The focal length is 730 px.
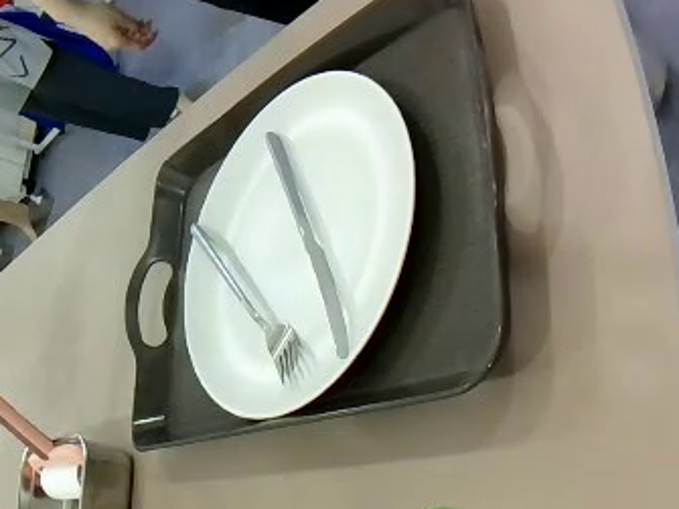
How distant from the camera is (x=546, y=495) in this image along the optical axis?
0.340 metres

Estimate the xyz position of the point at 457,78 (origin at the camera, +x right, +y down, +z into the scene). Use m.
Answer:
(0.077, -0.114, 0.464)

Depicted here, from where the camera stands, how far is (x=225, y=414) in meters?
0.552

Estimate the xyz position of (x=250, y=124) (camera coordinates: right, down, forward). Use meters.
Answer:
(-0.072, -0.108, 0.600)

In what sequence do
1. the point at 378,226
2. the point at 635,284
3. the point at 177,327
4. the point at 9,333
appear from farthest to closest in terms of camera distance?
the point at 9,333
the point at 177,327
the point at 378,226
the point at 635,284

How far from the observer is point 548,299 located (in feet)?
1.232

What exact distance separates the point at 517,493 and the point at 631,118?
20.0 cm

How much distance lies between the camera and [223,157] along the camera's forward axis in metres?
0.656

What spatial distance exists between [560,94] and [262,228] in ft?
0.849

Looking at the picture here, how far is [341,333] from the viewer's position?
0.453 meters

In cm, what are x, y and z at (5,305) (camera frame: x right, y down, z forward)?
(-55.1, 7.7, 112.7)

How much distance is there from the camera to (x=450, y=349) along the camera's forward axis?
40.9cm

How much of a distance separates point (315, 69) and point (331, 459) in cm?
29.8

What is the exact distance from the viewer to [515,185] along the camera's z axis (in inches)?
16.27

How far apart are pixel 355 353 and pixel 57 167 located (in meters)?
4.349

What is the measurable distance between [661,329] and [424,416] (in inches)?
5.90

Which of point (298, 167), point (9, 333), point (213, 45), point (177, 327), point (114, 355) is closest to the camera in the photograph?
point (298, 167)

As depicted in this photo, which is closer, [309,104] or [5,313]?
[309,104]

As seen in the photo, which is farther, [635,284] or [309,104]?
[309,104]

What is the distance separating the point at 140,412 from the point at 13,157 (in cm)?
434.9

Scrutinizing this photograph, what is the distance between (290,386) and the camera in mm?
482

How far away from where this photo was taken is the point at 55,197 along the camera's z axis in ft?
13.963

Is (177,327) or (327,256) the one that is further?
(177,327)
